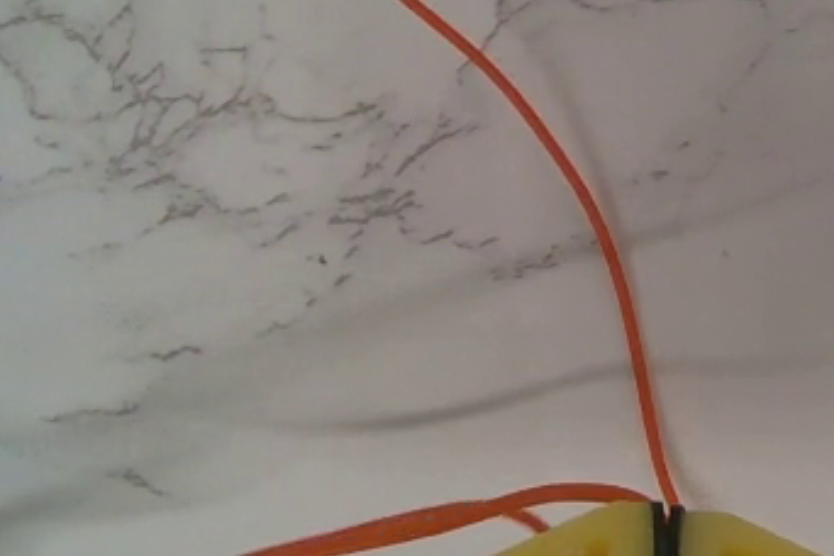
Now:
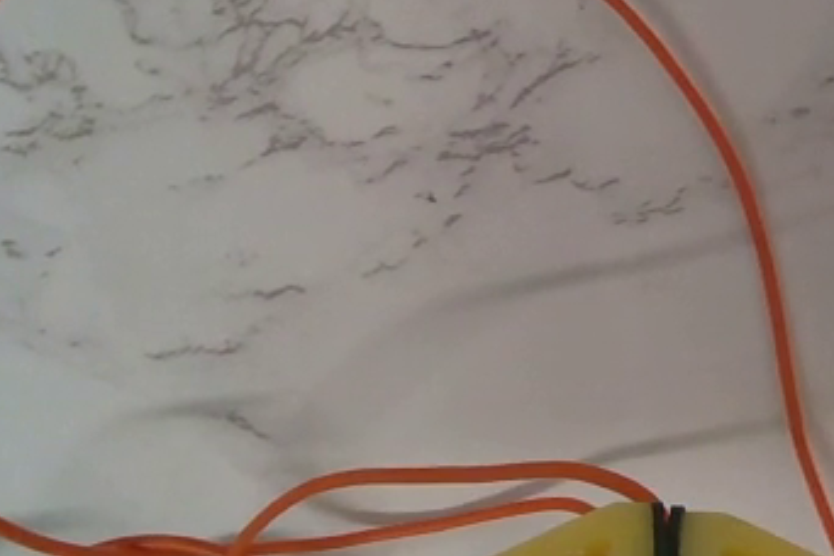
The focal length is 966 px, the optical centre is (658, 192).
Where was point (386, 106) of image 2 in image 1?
[279, 175]
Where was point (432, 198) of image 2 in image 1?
[323, 260]
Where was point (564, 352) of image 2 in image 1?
[448, 400]
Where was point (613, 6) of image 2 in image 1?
[489, 80]
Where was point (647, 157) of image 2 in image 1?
[522, 217]
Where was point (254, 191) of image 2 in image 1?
[151, 257]
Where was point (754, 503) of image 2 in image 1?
hidden
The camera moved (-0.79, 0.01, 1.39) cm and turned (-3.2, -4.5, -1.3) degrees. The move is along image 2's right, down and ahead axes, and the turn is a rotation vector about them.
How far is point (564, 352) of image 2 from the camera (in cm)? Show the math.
Match in image 1: (448, 400)
Lens distortion: small
Corrected for the turn = (448, 400) rotated by (3.2, 4.5, 1.3) degrees = (524, 338)
Shift in x = 524 − 564 = -40 px
Pixels from centre = 524 − 658 = -134 px
Depth = (focal length × move right − pixels from centre × move ahead) / shift = (966 × (-0.79) − (-134) × 1.39) / (-40) = (-763.14 − (-186.26)) / (-40) = -576.88 / (-40) = 14.4 cm
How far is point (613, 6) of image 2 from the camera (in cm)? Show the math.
Match in image 1: (489, 80)
Lens distortion: small
Corrected for the turn = (489, 80) rotated by (3.2, 4.5, 1.3) degrees = (568, 23)
Shift in x = 568 − 613 = -45 px
Pixels from centre = 568 − 658 = -90 px
Depth = (focal length × move right − pixels from centre × move ahead) / shift = (966 × (-0.79) − (-90) × 1.39) / (-45) = (-763.14 − (-125.1)) / (-45) = -638.04 / (-45) = 14.2 cm
